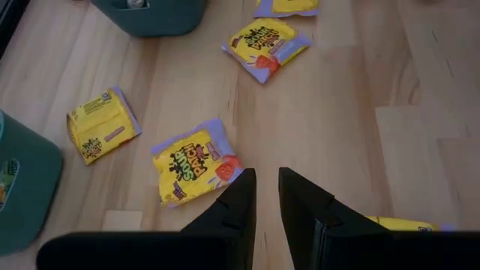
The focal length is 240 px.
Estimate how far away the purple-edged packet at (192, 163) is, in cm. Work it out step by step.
True size: about 7.7 cm
Opposite edges: (159, 179), (230, 147)
Size in pixels = sqrt((230 - 159)^2 + (179 - 147)^2) = 78 px
Depth = focal length * true size / size in pixels = 240 * 7.7 / 78 = 23.7 cm
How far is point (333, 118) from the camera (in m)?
0.242
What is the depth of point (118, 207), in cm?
25.0
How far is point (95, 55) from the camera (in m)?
0.342
